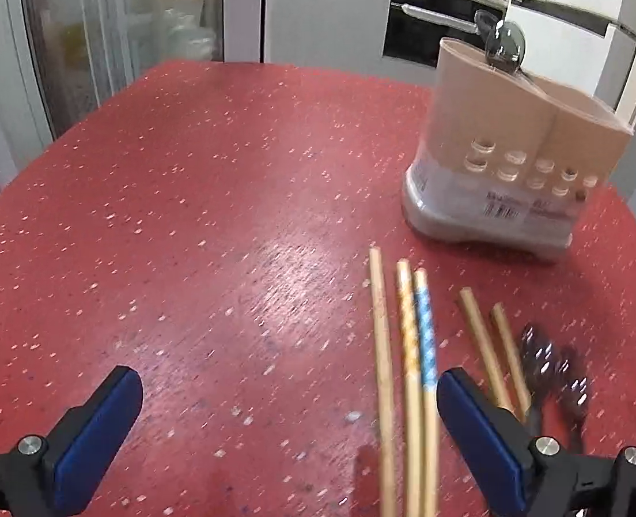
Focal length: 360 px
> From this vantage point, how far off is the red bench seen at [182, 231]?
0.237 metres.
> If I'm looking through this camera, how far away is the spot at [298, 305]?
0.206 metres.
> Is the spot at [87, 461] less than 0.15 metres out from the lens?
Yes.
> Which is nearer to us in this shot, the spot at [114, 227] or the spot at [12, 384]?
The spot at [12, 384].
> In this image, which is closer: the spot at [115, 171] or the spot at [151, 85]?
The spot at [115, 171].
